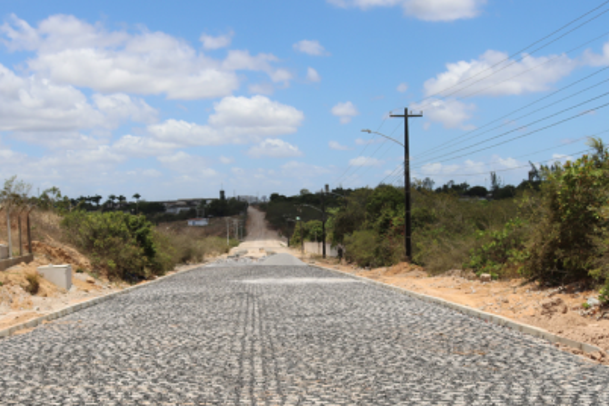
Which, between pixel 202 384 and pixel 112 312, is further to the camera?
pixel 112 312

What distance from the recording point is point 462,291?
24.7 metres

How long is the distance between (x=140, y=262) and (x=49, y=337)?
80.3 feet

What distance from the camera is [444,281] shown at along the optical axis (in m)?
29.7

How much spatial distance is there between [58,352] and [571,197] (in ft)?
45.6

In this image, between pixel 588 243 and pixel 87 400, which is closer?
pixel 87 400

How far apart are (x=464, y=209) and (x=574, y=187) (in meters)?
23.7

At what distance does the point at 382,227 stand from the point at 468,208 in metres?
10.9

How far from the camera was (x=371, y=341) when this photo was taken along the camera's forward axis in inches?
509

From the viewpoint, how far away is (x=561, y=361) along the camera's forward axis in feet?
36.0

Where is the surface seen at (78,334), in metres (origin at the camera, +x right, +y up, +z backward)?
(-4.64, -2.68, -14.41)

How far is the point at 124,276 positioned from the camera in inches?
1484

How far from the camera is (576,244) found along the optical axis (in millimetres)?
19678

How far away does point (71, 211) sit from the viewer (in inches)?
1571

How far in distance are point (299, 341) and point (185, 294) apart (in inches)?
509

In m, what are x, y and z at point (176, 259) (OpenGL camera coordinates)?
(-10.39, -4.61, -57.72)

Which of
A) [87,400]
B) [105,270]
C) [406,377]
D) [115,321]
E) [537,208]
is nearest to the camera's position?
[87,400]

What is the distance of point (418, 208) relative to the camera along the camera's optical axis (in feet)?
159

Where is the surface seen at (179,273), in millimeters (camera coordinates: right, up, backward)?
(-8209, -4630, -46722)

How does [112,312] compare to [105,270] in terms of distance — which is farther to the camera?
[105,270]

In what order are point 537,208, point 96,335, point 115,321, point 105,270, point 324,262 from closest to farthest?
1. point 96,335
2. point 115,321
3. point 537,208
4. point 105,270
5. point 324,262

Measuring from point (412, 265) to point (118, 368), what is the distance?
30.9 meters

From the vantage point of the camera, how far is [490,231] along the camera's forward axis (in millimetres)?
29520
